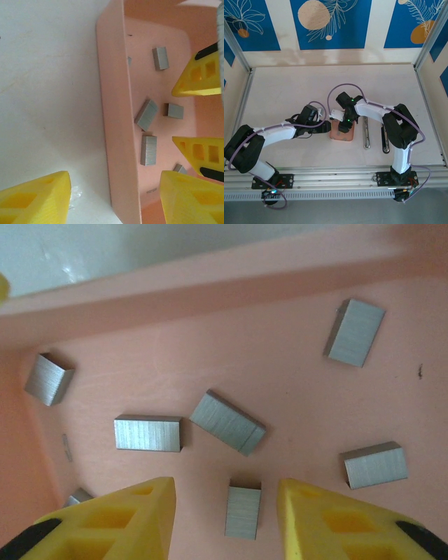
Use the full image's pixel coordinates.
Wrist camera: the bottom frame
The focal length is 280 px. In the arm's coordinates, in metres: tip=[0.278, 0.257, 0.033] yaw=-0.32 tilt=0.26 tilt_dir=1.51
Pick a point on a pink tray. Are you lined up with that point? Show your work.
Pink tray: at (211, 280)
Going straight down, the gripper lands at: (229, 467)
Gap right in the image ≈ -0.002 m
Gap up in the image ≈ 0.064 m
Image right, in the arm's axes = (cos(yaw), sin(yaw)) = (cos(-0.32), sin(-0.32)) = (0.949, -0.315)
Image up, in the arm's axes = (-sin(yaw), cos(yaw)) = (0.315, 0.949)
Move = gap right × image right + gap up × image up = -0.002 × (0.949, -0.315) + 0.064 × (0.315, 0.949) = (0.018, 0.061) m
Target = tip + move = (0.278, 0.257) + (0.018, 0.061) = (0.296, 0.318) m
Distance to move = √(0.018² + 0.061²) = 0.064 m
Lined up (within 0.02 m)? 0.064 ≥ 0.02, so no
